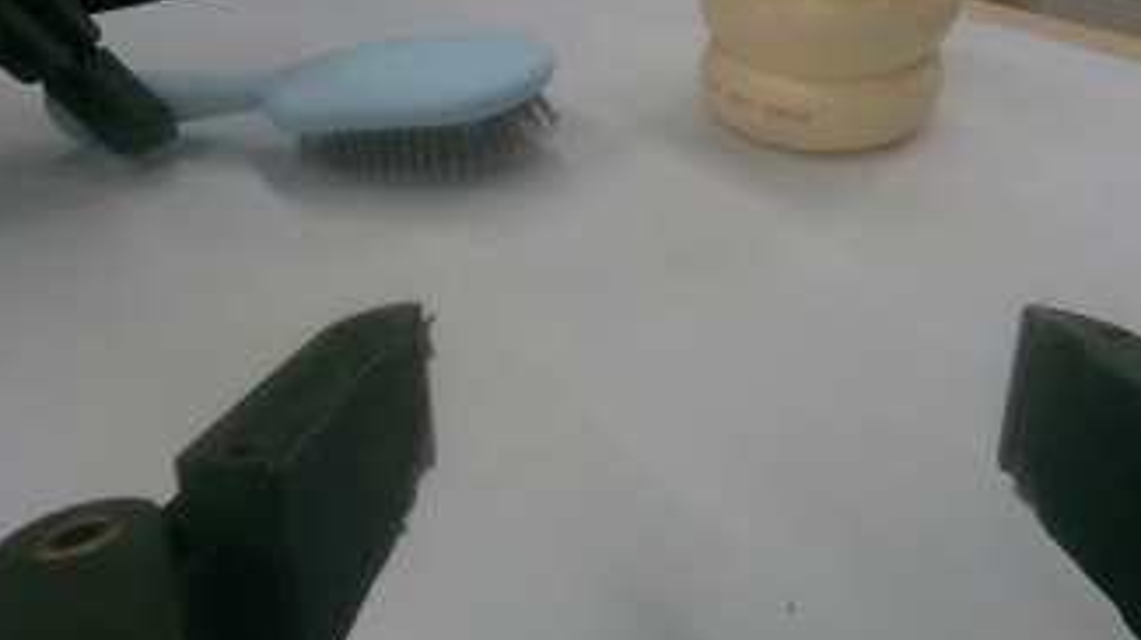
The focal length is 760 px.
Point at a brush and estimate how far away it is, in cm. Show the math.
Location: (407, 82)
Endpoints: (343, 51), (353, 176)
Size in the image = sqrt((353 - 343)^2 + (176 - 51)^2) = 125 px
Actual size: about 4.9 cm
Distance = focal length * actual size / size in the image = 760 * 4.9 / 125 = 29.8 cm
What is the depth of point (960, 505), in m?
0.183
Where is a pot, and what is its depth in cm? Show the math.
Location: (831, 8)
Endpoints: (705, 13), (957, 13)
Size in the image = 957 - 705 = 252 px
Actual size: about 9.5 cm
Distance = focal length * actual size / size in the image = 760 * 9.5 / 252 = 28.7 cm
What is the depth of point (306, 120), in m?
0.285
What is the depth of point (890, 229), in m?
0.271
